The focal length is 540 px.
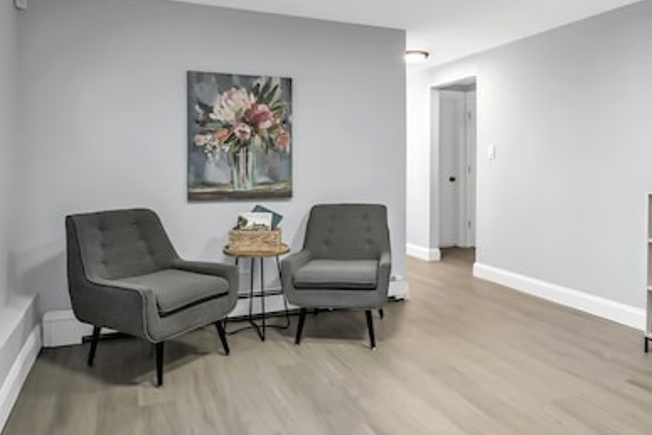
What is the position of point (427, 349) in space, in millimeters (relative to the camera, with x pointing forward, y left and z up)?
(3507, -654, -832)

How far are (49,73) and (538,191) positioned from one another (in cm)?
386

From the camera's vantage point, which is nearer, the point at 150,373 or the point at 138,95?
the point at 150,373

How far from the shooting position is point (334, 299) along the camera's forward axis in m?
3.58

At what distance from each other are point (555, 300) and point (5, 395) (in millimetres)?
3823

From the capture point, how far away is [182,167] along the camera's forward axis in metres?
3.99

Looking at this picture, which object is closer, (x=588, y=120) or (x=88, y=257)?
(x=88, y=257)

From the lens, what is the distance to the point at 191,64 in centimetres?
394

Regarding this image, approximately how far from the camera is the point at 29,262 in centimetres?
369

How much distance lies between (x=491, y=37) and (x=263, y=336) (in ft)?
10.5

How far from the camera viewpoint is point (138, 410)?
9.19 ft

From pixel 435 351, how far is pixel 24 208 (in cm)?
276

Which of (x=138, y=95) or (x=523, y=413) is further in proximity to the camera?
(x=138, y=95)

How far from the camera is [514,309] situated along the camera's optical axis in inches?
171

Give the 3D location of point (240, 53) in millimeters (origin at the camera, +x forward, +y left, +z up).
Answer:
(4060, 638, 1244)

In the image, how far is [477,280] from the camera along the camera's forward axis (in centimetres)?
534

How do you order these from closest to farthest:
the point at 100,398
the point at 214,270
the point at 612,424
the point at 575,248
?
the point at 612,424 < the point at 100,398 < the point at 214,270 < the point at 575,248

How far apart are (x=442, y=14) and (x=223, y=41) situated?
5.47 feet

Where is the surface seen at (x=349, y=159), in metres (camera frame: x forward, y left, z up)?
(4.46, -0.20, 0.49)

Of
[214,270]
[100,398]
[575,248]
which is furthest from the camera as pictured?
[575,248]

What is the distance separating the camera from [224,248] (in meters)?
3.90

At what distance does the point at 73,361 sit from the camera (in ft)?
11.4

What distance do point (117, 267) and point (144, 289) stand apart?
571mm
